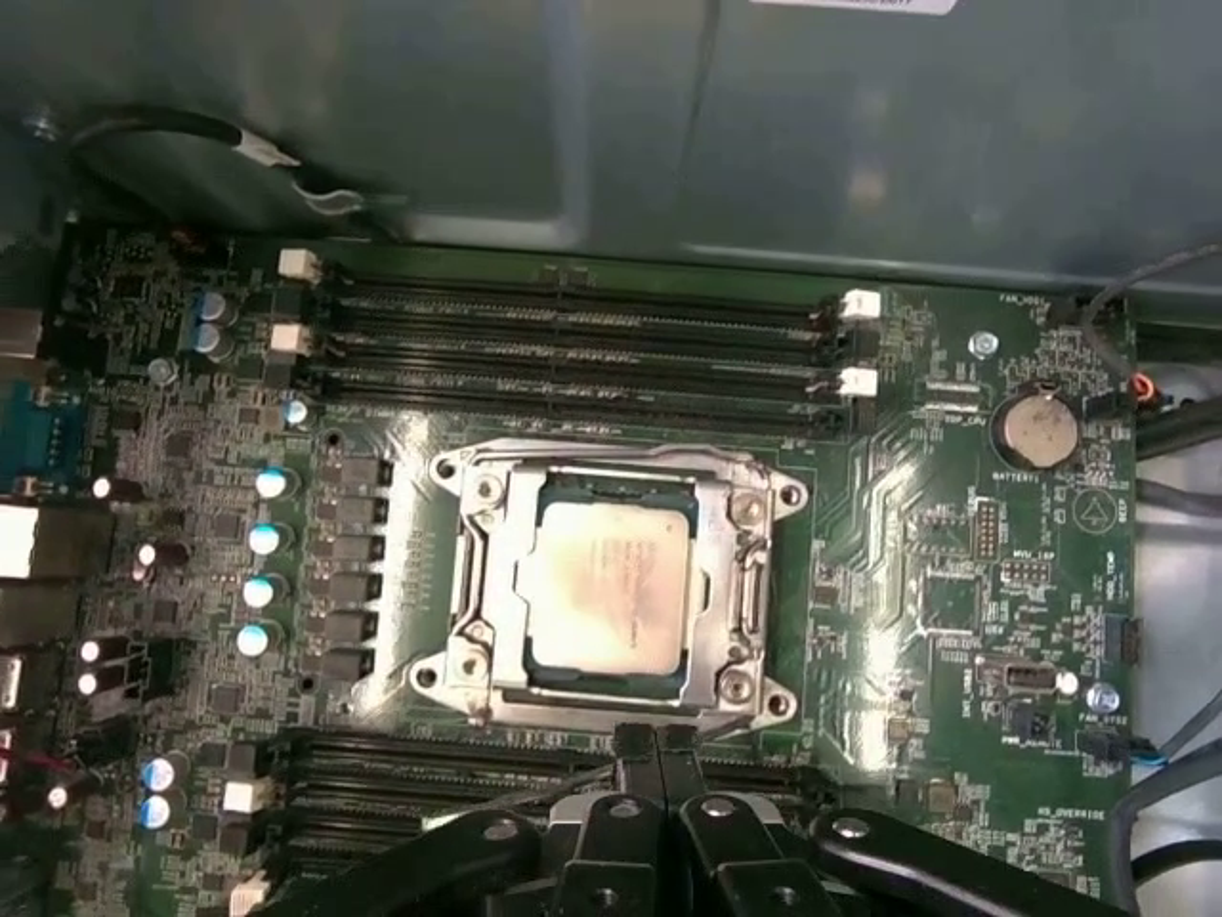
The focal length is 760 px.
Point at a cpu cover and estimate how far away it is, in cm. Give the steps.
Pixel: (743, 575)
Endpoints: (588, 730), (604, 446)
Span in pixels = √((604 - 588)² + (730 - 446)²) = 284 px
Actual span ≈ 7.5 cm
Depth = focal length · actual span / span in pixels = 760 · 7.5 / 284 = 20.1 cm
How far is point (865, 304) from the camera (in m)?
0.19
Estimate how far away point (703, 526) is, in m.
0.20
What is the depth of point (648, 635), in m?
0.20
